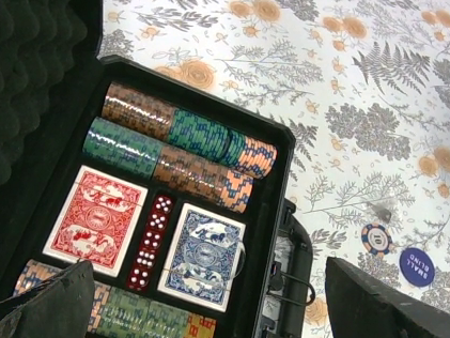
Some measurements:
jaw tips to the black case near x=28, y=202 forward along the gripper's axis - 0.143 m
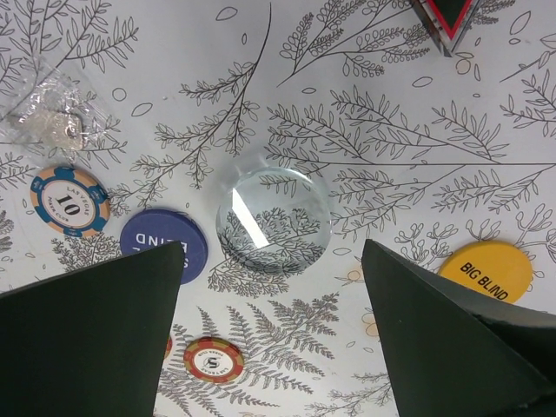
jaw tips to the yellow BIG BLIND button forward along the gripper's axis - 0.006 m
